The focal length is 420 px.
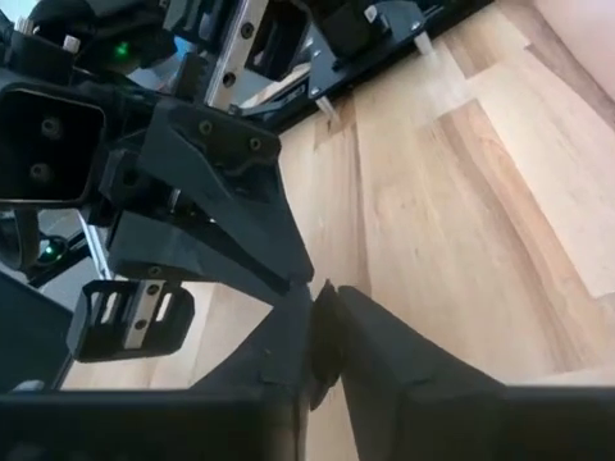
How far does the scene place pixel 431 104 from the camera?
0.322 meters

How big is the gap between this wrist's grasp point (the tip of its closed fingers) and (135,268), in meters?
0.094

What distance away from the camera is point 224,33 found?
16.4 centimetres

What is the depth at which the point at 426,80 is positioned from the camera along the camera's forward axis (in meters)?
0.350

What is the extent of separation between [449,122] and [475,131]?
0.028 metres

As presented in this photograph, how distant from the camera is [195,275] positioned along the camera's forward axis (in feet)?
0.584

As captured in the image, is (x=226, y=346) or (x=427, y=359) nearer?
(x=427, y=359)

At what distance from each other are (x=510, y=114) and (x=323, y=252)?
0.145m

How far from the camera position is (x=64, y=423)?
0.110ft

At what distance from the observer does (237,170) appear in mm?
167

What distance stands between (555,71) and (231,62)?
210 millimetres

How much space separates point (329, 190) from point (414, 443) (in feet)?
0.901

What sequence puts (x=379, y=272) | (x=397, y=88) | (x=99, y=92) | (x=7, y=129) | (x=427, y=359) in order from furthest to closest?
(x=397, y=88)
(x=379, y=272)
(x=99, y=92)
(x=7, y=129)
(x=427, y=359)

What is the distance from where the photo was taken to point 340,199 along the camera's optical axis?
0.312 metres

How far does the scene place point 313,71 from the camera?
17.59 inches

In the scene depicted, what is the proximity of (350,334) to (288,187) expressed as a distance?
0.291 meters

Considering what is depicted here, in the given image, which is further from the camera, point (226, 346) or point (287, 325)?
point (226, 346)

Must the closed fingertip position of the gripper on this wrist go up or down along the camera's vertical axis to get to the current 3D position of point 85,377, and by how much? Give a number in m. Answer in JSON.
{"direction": "down", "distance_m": 0.117}

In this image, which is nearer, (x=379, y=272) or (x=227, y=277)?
(x=227, y=277)

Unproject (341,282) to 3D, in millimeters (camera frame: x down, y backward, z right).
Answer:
(31, -253, 20)

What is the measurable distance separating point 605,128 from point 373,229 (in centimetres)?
13.0

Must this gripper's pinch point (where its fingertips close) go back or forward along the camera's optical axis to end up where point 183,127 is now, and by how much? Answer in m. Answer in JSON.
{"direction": "forward", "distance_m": 0.041}

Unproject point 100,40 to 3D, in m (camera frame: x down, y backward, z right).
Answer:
(-0.094, -0.198, -0.102)

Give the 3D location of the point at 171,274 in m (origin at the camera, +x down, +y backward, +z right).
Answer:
(0.019, -0.175, -0.059)

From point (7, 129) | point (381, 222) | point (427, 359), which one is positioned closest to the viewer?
point (427, 359)

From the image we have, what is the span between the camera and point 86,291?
0.588ft

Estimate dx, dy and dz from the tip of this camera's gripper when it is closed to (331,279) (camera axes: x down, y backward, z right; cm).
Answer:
(1.2, -14.9, 1.0)
